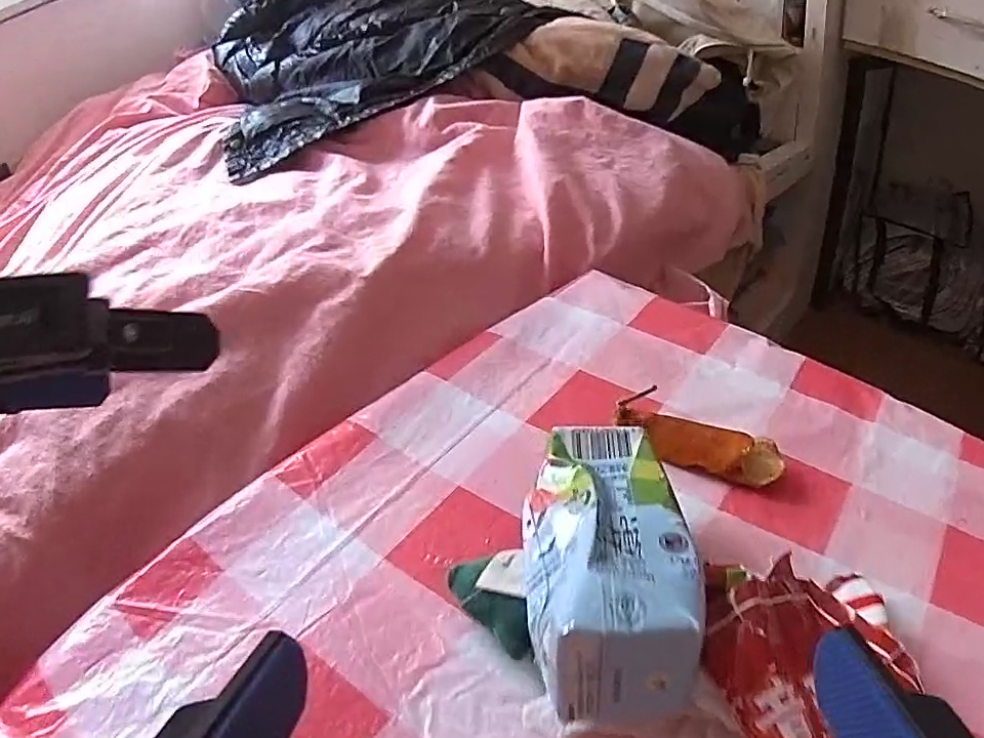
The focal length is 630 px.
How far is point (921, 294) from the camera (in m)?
1.121
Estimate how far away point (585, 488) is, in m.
0.236
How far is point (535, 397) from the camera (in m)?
0.349
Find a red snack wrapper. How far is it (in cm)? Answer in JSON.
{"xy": [767, 627], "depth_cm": 20.4}
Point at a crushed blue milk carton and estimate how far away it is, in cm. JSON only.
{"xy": [613, 572], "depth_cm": 18.7}
